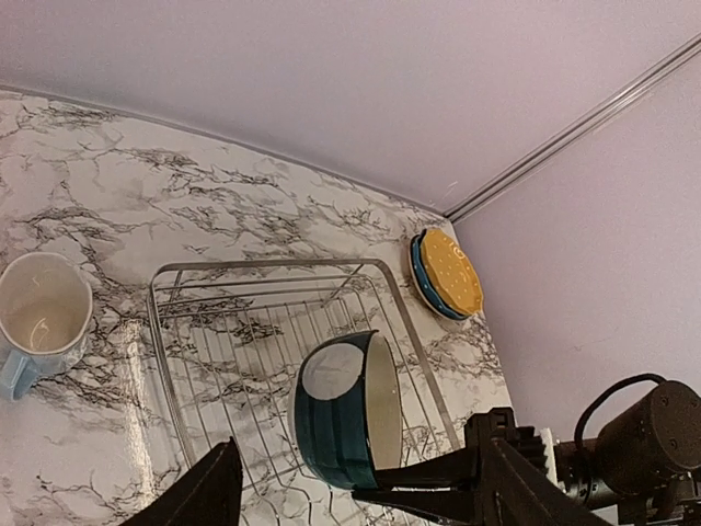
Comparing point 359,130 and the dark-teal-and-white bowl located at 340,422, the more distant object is point 359,130.
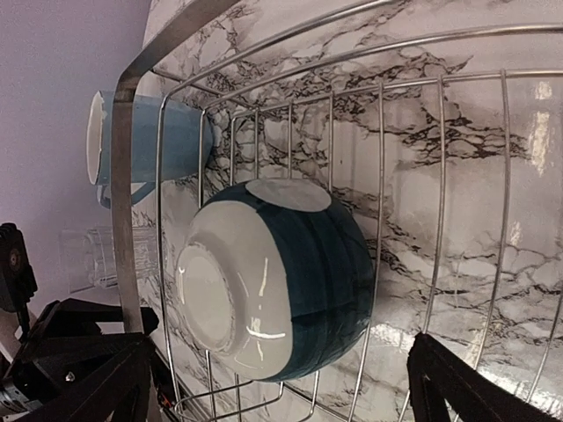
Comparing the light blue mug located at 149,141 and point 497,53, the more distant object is the light blue mug located at 149,141.
